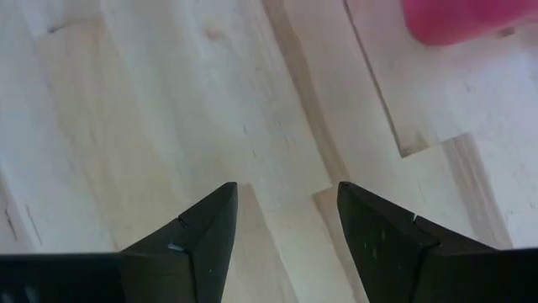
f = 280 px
1. For alignment with the red-filled bottle, how should the TCP move across and up or down in its own frame?
right by 7.4 centimetres and up by 6.8 centimetres
2. By how much should the gripper move forward to bring its tips level with the red-filled bottle?
approximately 4.7 centimetres
